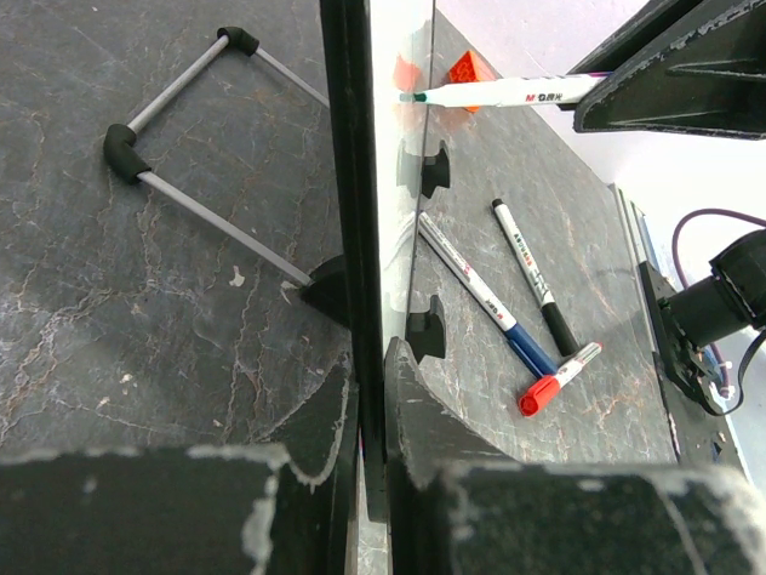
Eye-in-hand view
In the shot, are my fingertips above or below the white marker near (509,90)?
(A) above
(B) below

(B)

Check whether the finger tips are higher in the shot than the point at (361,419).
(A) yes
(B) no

(A)

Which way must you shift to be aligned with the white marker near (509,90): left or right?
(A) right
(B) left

(A)

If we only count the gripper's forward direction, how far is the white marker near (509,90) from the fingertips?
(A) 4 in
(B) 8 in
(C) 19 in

(A)

